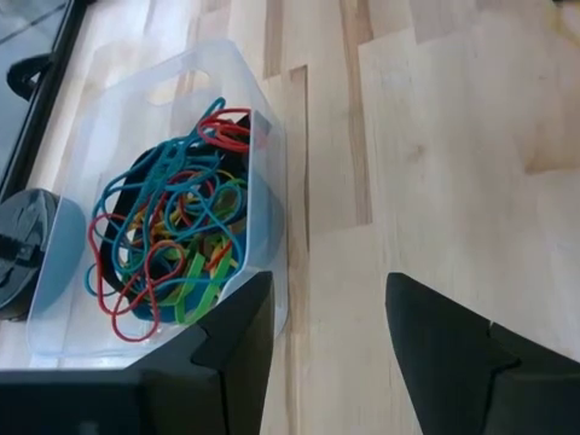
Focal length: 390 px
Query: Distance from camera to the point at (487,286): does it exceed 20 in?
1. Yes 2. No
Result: 2.
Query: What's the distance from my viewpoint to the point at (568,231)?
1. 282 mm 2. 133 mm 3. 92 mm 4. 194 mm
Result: 4.
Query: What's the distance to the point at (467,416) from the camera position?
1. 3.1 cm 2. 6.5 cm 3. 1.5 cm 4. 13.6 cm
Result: 2.
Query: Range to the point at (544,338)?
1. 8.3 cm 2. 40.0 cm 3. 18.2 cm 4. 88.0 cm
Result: 3.
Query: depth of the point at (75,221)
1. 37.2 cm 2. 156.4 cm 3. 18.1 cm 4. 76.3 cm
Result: 1.
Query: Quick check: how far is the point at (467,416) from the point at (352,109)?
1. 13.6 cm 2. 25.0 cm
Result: 2.
